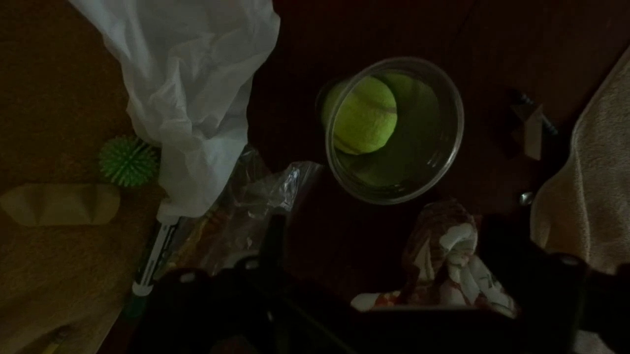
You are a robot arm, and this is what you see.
| est. distance the tennis ball seen at (367, 116) to point (104, 189) | 20.1 centimetres |
| Euclidean point (82, 135)–point (155, 179) | 5.8 centimetres |
| point (451, 291) camera range | 34.1 centimetres |
| distance point (186, 254) to point (202, 256) | 1.2 centimetres |
| nearer of point (186, 254) and point (143, 47) | Point (143, 47) |
| depth to the tennis ball seen at (367, 116) | 27.2 centimetres |
| est. distance point (143, 47) to point (451, 291) | 32.2 centimetres |
